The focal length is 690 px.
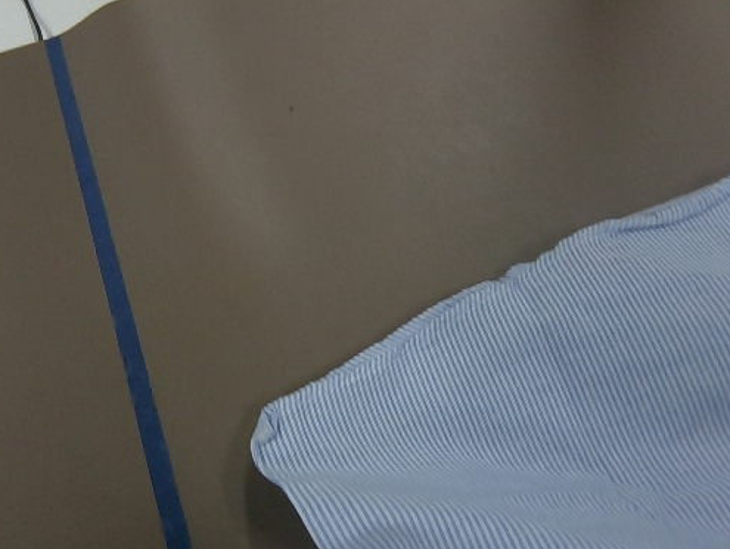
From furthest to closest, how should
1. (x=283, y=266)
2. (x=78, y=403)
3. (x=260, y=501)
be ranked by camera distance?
(x=283, y=266) > (x=78, y=403) > (x=260, y=501)

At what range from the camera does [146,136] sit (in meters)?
0.386

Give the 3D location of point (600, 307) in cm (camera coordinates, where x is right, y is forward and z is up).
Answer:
(11.1, 32.8, -1.6)

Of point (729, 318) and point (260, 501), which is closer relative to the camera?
point (260, 501)

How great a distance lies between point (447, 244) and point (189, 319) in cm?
13.3

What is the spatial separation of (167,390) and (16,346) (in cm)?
8.1

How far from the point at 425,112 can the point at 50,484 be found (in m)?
0.268

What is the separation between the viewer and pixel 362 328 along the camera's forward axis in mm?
326

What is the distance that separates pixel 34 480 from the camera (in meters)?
0.293

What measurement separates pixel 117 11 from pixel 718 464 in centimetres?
41.4

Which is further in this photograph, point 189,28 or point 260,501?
point 189,28

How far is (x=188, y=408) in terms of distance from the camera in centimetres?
30.8

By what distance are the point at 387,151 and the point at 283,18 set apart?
0.396 feet

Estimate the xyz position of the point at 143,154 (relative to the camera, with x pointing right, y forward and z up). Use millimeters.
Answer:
(-123, 380, 67)

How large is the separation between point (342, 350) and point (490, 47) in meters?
0.208

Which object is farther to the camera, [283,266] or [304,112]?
[304,112]

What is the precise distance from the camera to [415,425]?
30.2cm

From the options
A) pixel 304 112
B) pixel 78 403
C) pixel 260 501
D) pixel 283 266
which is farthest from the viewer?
pixel 304 112

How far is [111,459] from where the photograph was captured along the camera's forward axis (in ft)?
0.976

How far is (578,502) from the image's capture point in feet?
0.927

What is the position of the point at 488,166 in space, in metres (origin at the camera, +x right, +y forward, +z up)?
(0.065, 0.370, 0.057)

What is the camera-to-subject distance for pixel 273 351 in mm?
321

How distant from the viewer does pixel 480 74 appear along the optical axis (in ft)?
1.316
